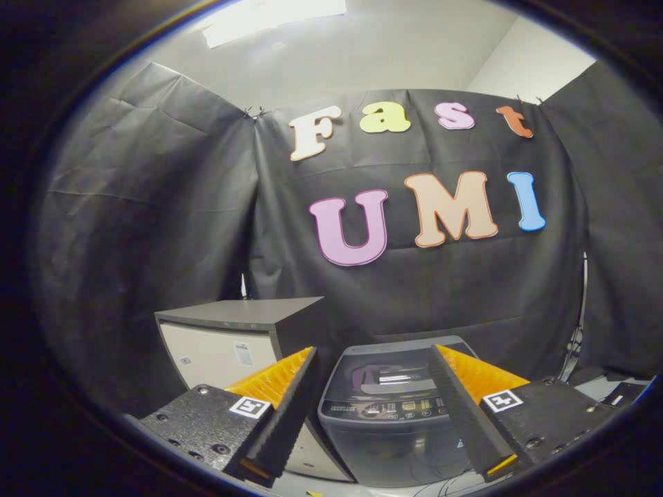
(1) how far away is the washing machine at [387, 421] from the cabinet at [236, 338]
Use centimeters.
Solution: 29.9 cm
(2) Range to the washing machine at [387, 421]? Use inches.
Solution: 10.5 in
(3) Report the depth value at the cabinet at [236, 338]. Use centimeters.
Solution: 31.4 cm
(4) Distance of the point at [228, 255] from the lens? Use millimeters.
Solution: 841 mm
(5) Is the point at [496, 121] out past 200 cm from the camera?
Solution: no
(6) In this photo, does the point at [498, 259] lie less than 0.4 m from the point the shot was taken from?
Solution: no
